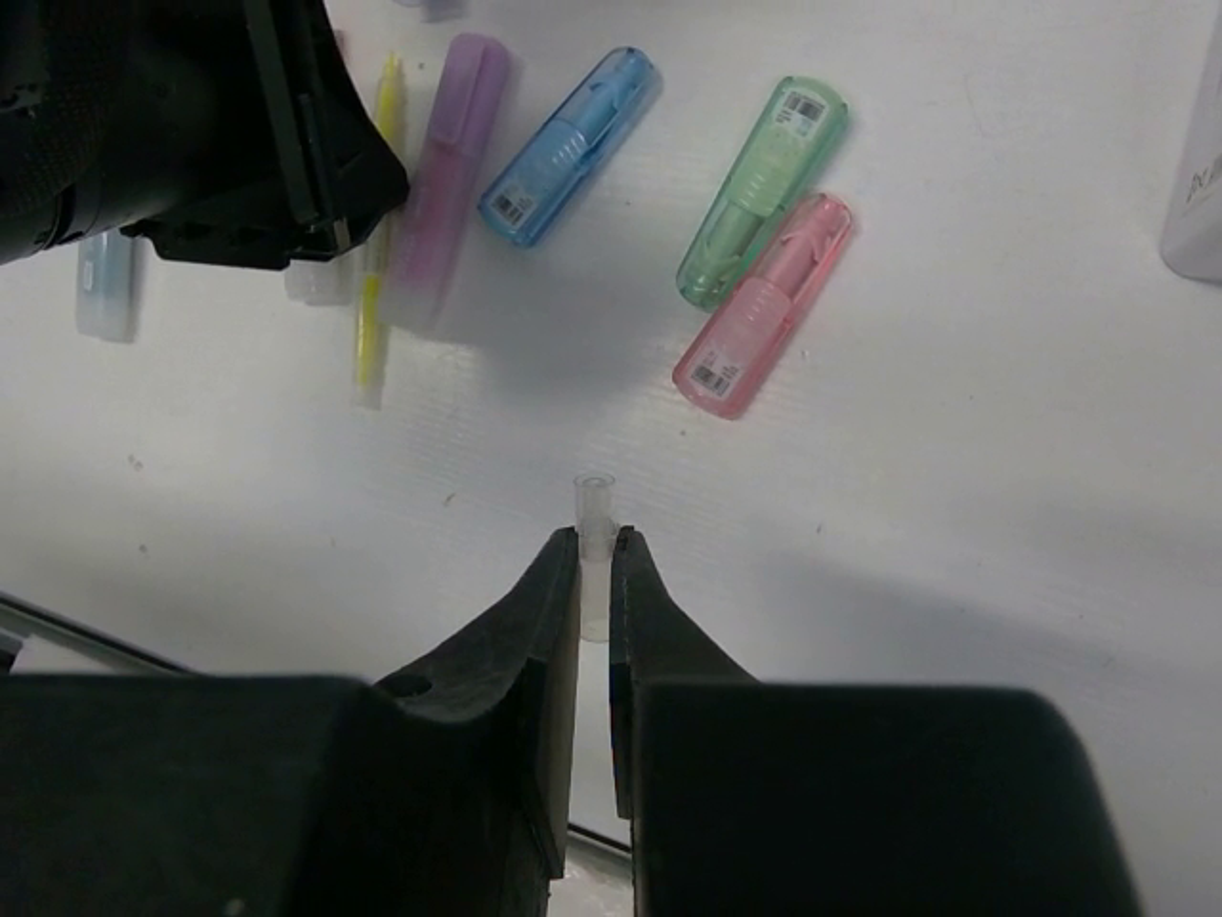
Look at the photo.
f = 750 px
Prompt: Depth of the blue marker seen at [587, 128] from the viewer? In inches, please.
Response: Around 10.8 in.

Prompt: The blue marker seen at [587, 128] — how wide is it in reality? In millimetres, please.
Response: Looks like 25 mm.

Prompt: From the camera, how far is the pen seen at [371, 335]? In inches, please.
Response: The pen seen at [371, 335] sits about 12.3 in away.

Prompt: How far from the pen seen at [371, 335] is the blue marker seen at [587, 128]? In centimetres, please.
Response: The distance is about 12.1 cm.

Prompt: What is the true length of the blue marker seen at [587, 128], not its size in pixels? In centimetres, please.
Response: Roughly 8.4 cm.

